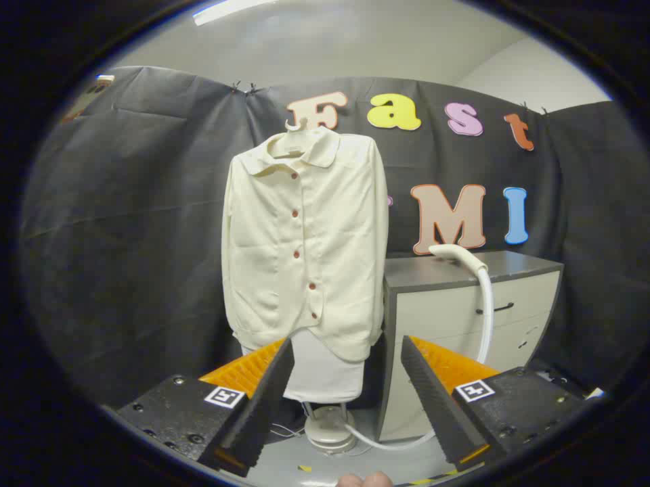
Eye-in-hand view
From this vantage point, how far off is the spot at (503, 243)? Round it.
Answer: approx. 76 cm
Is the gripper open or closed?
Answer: It's open.
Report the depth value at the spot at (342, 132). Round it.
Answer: approx. 82 cm
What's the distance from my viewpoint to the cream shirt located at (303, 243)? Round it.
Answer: approx. 49 cm
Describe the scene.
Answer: A cream button-up shirt with a collar hangs in front of a black cloth backdrop decorated with large colourful letters. To its right is a grey-topped cabinet with light fronts, and a white hose with a cream-coloured head rests on top. Two dark gripper jaws with orange parts and square markers reach in from the bottom of the view.
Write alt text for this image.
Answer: A robot gripper faces a cream shirt on a hanger beside a cabinet, with colourful letters on a black backdrop.
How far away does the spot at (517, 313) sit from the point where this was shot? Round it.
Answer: approx. 40 cm
